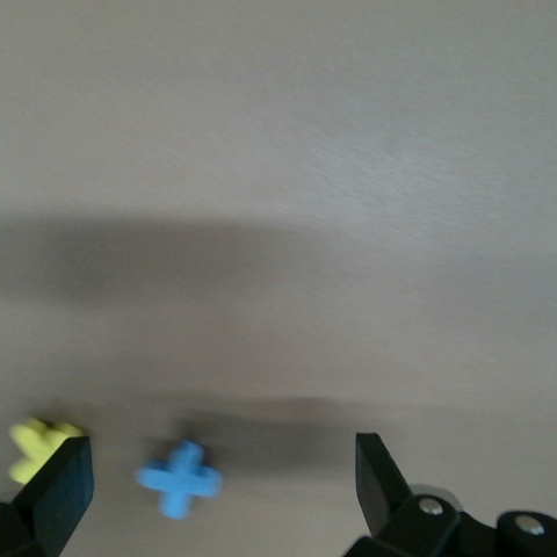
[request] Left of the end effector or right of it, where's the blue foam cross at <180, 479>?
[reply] Going by the photo, left.
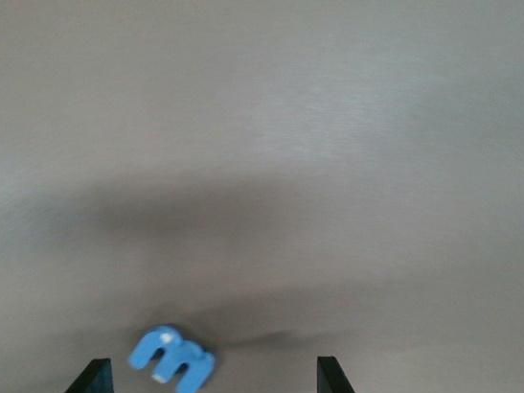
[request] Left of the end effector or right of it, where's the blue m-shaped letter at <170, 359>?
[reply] Going by the photo, left.
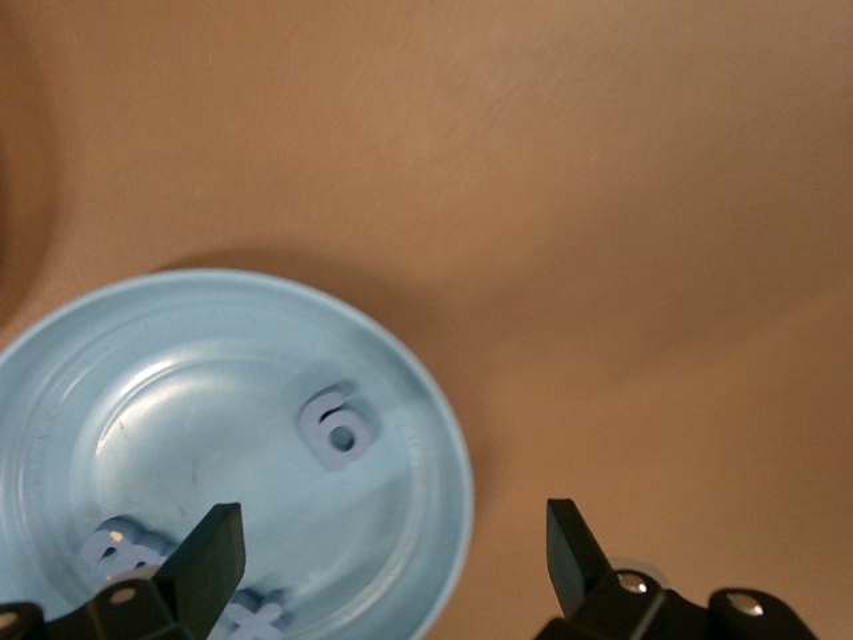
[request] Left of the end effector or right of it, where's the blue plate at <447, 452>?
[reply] Going by the photo, right.
